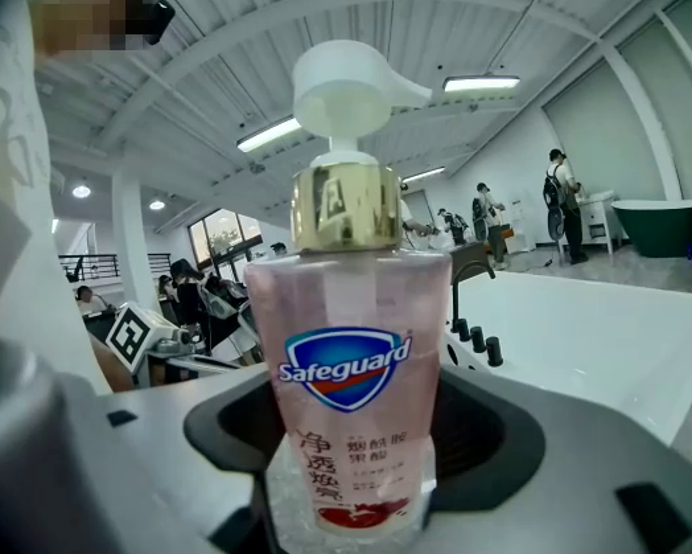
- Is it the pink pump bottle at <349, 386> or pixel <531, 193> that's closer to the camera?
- The pink pump bottle at <349, 386> is nearer the lens.
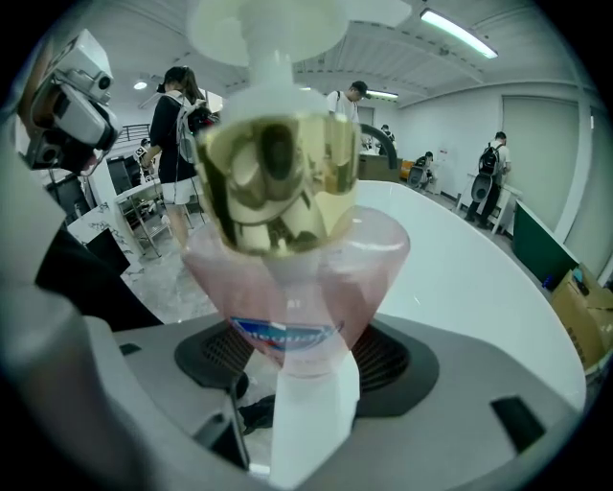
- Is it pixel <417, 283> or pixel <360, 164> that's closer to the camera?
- Pixel <417, 283> is nearer the lens.
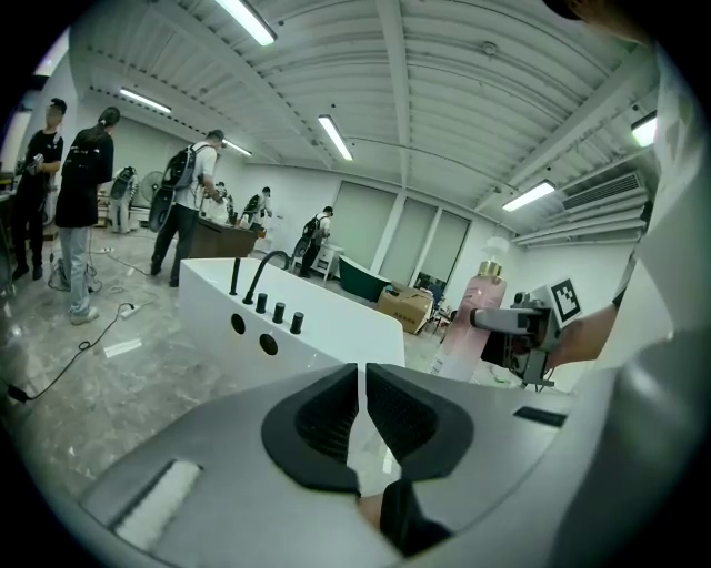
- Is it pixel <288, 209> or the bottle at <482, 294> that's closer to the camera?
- The bottle at <482, 294> is nearer the lens.
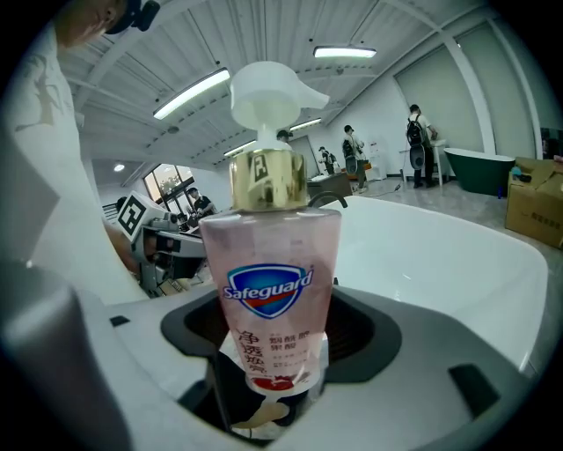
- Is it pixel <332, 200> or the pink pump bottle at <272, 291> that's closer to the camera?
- The pink pump bottle at <272, 291> is nearer the lens.
